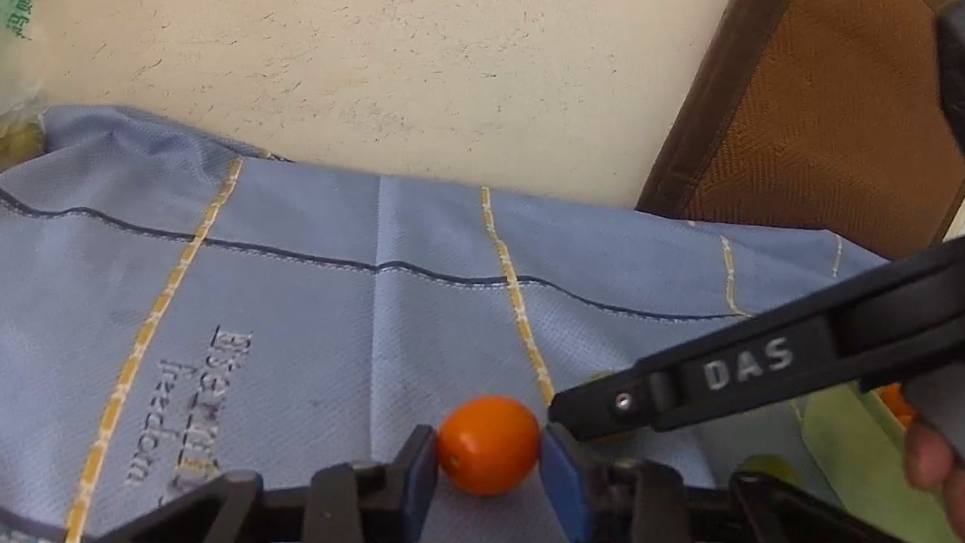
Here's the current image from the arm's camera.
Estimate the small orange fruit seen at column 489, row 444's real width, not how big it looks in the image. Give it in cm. 3.0 cm
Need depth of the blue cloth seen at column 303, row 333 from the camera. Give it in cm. 20.5 cm
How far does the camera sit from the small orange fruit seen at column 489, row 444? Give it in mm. 147 mm
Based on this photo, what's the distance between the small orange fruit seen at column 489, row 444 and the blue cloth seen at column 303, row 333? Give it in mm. 96 mm
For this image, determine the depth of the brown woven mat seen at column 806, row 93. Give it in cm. 32.7 cm
